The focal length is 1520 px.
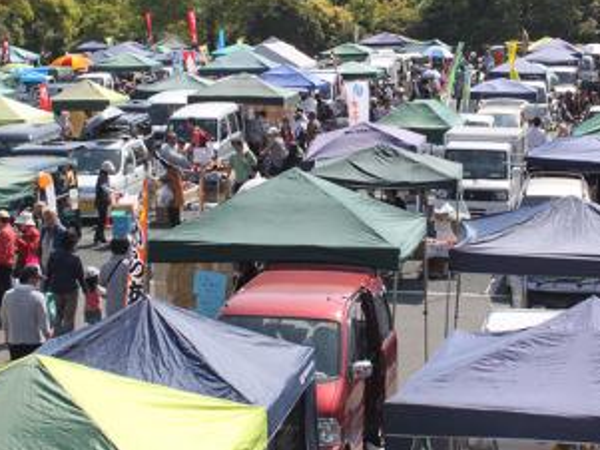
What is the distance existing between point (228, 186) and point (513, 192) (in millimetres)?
5908

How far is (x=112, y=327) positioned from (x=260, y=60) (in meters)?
36.5

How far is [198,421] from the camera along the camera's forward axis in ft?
27.6

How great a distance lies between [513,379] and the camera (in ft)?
30.4

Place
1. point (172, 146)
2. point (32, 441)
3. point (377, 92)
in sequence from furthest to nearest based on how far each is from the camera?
1. point (377, 92)
2. point (172, 146)
3. point (32, 441)

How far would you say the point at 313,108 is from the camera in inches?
1704

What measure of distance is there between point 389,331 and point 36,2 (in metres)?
68.4

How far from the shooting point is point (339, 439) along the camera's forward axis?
39.0ft

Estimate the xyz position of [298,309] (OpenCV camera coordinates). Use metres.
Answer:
(-0.02, 0.70, 12.61)

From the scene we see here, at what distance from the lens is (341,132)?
86.3 feet

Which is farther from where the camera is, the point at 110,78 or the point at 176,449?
the point at 110,78

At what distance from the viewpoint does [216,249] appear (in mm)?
14673

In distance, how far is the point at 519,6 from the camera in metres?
78.7

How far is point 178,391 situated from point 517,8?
71611 mm

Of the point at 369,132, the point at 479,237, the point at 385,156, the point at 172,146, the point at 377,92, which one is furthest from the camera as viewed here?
the point at 377,92

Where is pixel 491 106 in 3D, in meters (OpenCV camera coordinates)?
(4.73, -2.93, 37.38)

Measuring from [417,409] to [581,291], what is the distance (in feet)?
29.7

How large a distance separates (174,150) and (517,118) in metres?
8.39

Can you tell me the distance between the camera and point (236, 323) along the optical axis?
12591 mm

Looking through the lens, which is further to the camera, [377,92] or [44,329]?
[377,92]

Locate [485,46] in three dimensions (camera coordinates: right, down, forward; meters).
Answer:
(9.61, -9.25, 78.43)

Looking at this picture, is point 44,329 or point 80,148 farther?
point 80,148

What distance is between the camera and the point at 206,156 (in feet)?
106
